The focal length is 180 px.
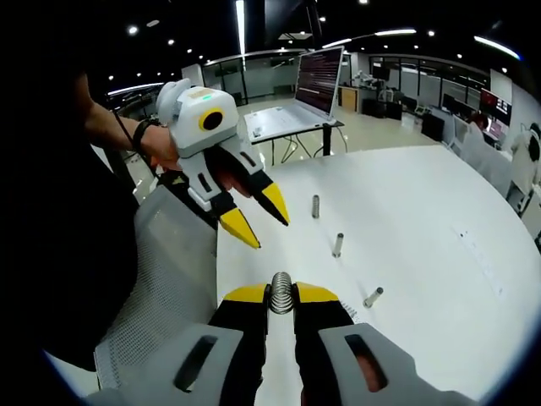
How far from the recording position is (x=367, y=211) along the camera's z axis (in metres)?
0.389

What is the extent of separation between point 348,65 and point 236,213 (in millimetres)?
6102

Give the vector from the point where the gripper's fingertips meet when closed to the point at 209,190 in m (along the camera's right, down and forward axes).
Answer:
(-0.076, -0.079, 0.054)

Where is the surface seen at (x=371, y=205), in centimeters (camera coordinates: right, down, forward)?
(23.3, -0.2, 40.1)

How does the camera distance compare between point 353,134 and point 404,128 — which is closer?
point 353,134

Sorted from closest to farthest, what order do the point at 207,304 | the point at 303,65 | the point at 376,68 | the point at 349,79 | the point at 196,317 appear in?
the point at 196,317 → the point at 207,304 → the point at 303,65 → the point at 376,68 → the point at 349,79

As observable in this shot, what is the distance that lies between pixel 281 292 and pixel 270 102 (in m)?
5.863

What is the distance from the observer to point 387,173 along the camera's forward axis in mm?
498

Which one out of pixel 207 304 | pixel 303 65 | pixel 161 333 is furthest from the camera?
pixel 303 65

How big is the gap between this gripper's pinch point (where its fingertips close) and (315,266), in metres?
0.195

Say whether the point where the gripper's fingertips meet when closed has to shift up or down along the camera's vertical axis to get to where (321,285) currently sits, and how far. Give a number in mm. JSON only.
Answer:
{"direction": "down", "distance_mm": 71}

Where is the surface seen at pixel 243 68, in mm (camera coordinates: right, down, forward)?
(-1129, -4554, 4493)

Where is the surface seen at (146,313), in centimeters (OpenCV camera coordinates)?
(-17.6, 14.4, 16.0)

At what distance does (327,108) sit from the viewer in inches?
18.01

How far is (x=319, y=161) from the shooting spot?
0.593 meters

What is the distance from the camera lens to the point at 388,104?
353.5cm

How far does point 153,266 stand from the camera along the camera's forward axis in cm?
21.3

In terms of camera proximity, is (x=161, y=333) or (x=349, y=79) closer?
(x=161, y=333)

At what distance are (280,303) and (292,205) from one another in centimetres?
34.2

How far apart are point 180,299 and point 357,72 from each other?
6.152m

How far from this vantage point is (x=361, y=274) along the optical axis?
0.276 meters

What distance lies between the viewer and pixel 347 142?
2627 mm

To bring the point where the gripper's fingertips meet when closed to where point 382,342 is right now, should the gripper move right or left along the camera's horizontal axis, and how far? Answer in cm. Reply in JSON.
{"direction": "right", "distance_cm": 3.5}

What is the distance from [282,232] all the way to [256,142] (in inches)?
10.12

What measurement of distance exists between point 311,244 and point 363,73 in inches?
225.76

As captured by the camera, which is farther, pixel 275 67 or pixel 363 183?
pixel 275 67

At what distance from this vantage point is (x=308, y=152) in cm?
244.9
